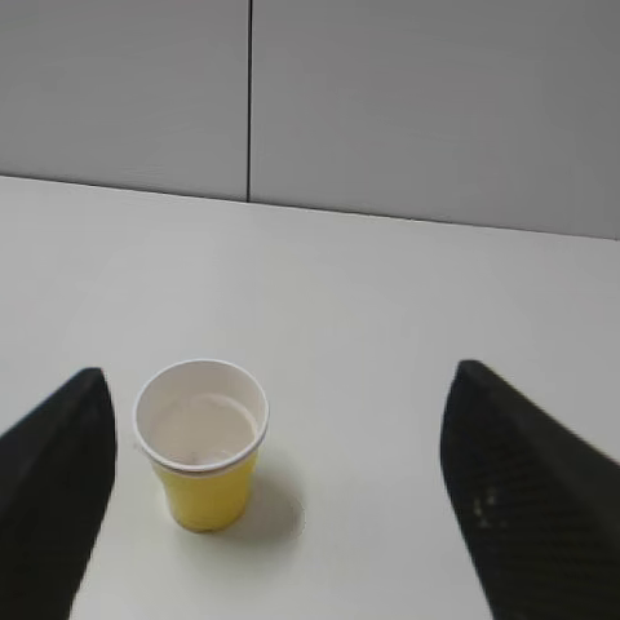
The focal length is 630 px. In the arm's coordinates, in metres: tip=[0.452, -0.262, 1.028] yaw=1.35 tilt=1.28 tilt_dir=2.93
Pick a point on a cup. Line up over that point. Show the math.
Cup: at (202, 444)
Where the gripper would land: below the image
Gap right in the image ≈ -0.053 m
Gap up in the image ≈ 0.153 m
Image right, in the arm's axes = (cos(yaw), sin(yaw)) = (cos(1.35), sin(1.35)) = (0.219, 0.976)
Image up, in the arm's axes = (-sin(yaw), cos(yaw)) = (-0.976, 0.219)
Move = gap right * image right + gap up * image up = -0.053 * (0.219, 0.976) + 0.153 * (-0.976, 0.219) = (-0.161, -0.018) m
Target = tip + move = (0.452, -0.262) + (-0.161, -0.018) = (0.291, -0.280) m
Distance to move = sqrt((-0.161)^2 + (-0.018)^2) = 0.162 m
Already lined up (within 0.02 m)? 0.162 >= 0.02, so no
